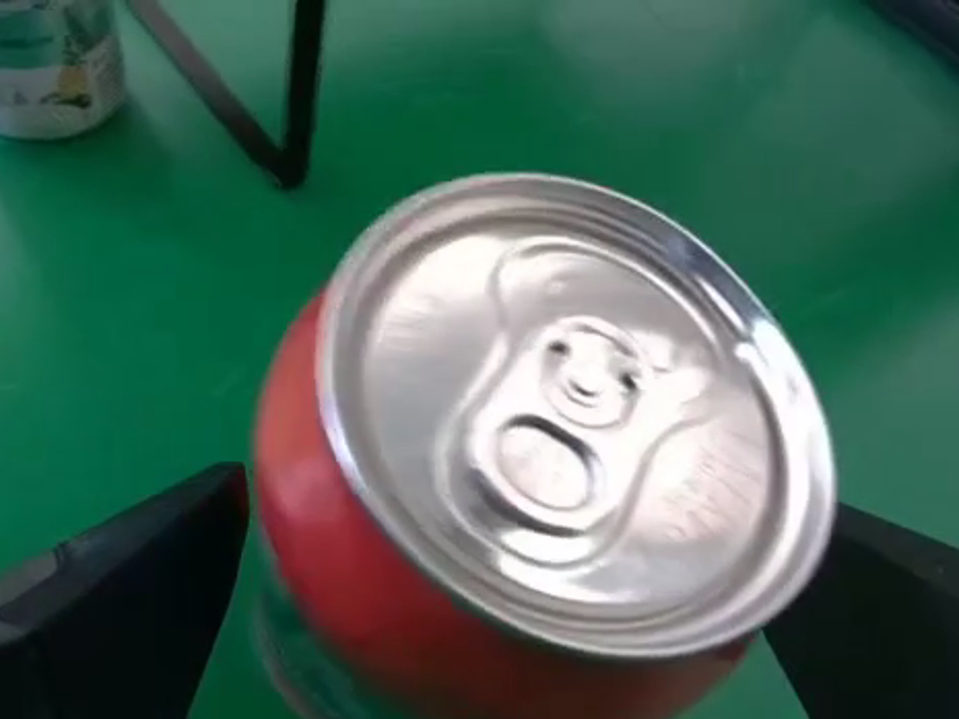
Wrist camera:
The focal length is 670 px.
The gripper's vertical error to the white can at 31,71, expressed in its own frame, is 7 centimetres up.
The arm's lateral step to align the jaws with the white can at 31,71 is 13 centimetres to the left.
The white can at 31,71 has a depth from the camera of 20 centimetres.
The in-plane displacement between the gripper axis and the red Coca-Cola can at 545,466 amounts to 0 centimetres to the right and 2 centimetres up.
